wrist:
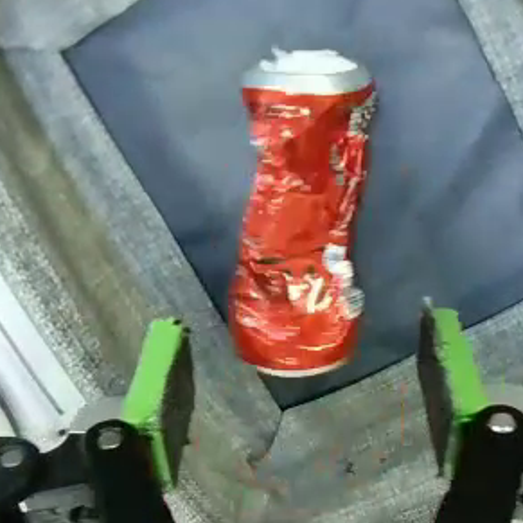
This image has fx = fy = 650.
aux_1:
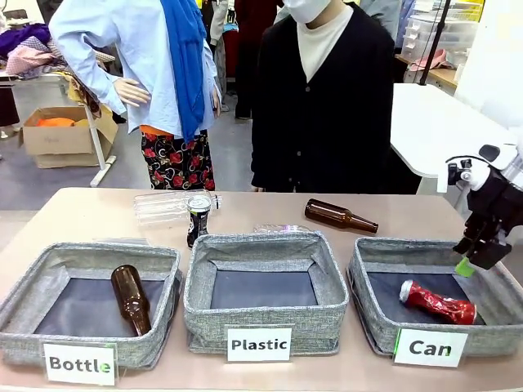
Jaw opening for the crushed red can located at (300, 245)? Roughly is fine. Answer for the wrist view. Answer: 40 mm.
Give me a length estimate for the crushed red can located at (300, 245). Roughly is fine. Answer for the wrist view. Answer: 123 mm.
